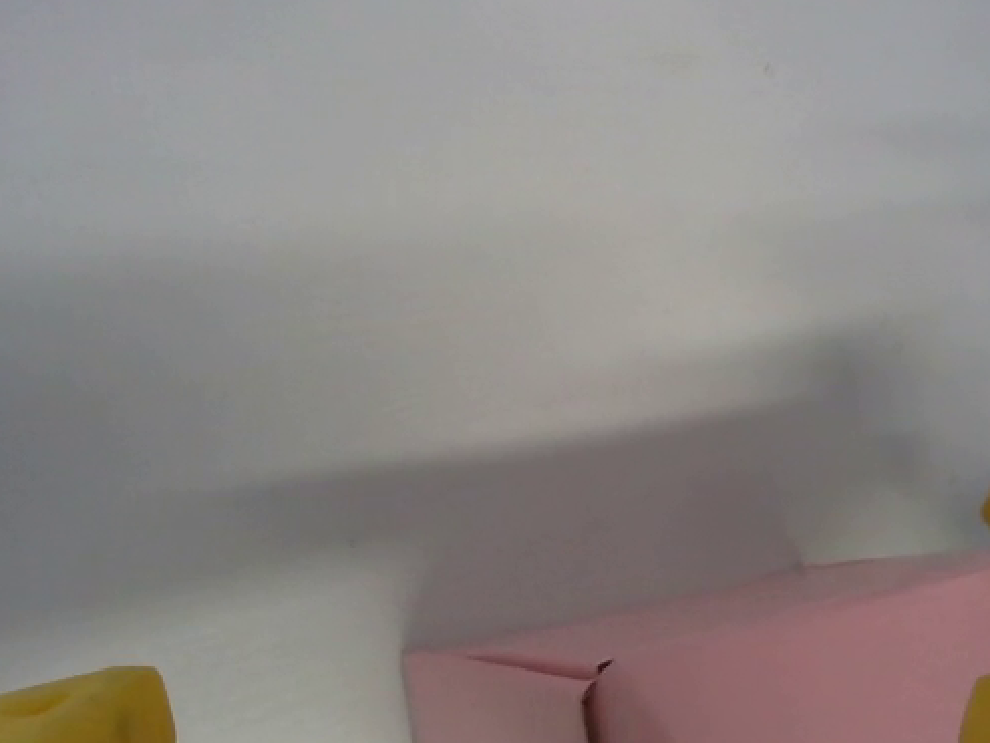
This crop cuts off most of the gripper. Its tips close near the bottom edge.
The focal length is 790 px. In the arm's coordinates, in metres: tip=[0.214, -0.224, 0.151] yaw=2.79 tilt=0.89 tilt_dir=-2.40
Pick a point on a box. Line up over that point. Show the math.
Box: at (779, 709)
Spot straight below the gripper: (315, 683)
Gap right in the image ~ 0.049 m
Gap up in the image ~ -0.002 m
Image right, in the arm's axes = (cos(yaw), sin(yaw)) = (cos(2.79), sin(2.79)) = (-0.939, 0.344)
Image up, in the arm's axes = (-sin(yaw), cos(yaw)) = (-0.344, -0.939)
Move = gap right * image right + gap up * image up = 0.049 * (-0.939, 0.344) + (-0.002) * (-0.344, -0.939) = (-0.045, 0.019) m
Target = tip + move = (0.214, -0.224) + (-0.045, 0.019) = (0.169, -0.205) m
Distance to move = sqrt((-0.045)**2 + 0.019**2) = 0.049 m
Lined up before moving (within 0.02 m)? 0.049 >= 0.02, so no
